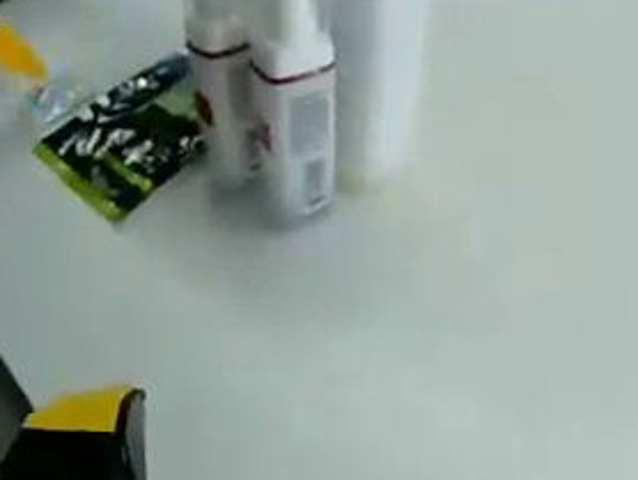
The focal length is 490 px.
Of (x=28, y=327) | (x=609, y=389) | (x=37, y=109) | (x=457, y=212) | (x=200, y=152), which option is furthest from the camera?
(x=37, y=109)

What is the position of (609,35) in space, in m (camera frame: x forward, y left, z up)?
(0.382, -0.283, 0.197)

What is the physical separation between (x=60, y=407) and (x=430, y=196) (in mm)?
198

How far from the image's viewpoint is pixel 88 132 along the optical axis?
0.285 m

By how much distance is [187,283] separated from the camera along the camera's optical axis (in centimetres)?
21.1

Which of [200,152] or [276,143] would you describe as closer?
[276,143]

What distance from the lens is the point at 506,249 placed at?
0.714 ft

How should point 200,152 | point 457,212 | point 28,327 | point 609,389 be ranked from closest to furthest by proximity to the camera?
point 609,389 < point 28,327 < point 457,212 < point 200,152

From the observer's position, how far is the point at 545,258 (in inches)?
8.38

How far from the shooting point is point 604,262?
0.208m

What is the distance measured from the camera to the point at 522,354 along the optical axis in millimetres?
182

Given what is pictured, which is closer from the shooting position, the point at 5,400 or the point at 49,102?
the point at 5,400

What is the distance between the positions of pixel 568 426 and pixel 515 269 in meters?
0.078

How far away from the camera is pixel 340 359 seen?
18.6 centimetres

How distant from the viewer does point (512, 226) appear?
0.745 feet

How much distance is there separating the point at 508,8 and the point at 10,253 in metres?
0.467

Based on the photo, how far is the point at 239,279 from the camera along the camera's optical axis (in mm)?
213

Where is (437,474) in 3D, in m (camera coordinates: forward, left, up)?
(0.154, -0.039, -0.084)

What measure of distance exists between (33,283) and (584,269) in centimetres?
26.8

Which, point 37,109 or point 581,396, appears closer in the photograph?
point 581,396

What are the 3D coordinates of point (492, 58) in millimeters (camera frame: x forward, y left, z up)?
(340, -133, 140)

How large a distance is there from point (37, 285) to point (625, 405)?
0.877ft

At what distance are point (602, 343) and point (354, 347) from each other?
0.107 metres
